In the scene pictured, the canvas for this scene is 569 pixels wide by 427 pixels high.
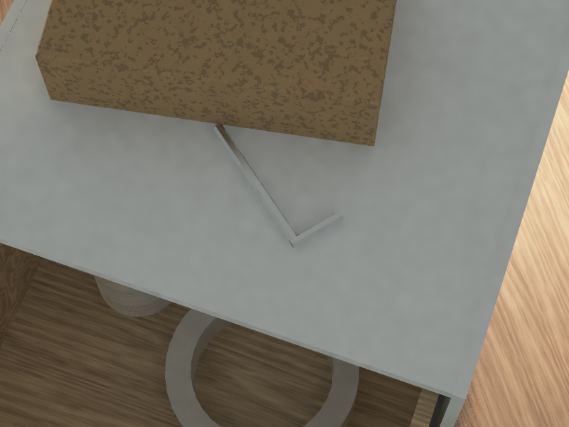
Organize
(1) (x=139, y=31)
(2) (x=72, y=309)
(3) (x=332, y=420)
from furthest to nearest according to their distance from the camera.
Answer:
(2) (x=72, y=309), (3) (x=332, y=420), (1) (x=139, y=31)

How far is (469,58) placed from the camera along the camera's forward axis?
0.599 meters

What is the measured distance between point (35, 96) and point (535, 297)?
72.0 cm

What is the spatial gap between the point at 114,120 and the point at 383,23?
0.133 meters

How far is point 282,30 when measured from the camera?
0.559 meters

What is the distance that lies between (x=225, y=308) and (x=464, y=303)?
0.105 meters

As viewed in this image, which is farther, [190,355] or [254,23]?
[190,355]

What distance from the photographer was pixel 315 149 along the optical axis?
0.580 meters

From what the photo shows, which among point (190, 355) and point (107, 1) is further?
point (190, 355)

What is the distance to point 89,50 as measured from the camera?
1.823ft

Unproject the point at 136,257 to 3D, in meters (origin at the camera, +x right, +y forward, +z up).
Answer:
(-0.066, 0.559, -0.020)

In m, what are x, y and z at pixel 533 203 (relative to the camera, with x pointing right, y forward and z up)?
(0.246, 1.243, 0.010)

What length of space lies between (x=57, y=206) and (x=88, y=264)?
3.3cm

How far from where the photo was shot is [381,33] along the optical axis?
21.97 inches

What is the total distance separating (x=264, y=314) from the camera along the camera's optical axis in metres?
0.547

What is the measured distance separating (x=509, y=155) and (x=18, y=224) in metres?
0.226

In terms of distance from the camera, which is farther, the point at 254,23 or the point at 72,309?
the point at 72,309

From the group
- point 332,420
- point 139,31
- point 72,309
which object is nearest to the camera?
point 139,31

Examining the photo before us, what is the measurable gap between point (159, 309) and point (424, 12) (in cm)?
22.5

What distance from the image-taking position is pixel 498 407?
45.60 inches

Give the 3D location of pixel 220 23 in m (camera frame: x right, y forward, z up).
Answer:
(-0.028, 0.561, 0.085)

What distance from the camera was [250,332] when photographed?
27.58 inches

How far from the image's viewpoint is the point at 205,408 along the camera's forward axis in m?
0.683
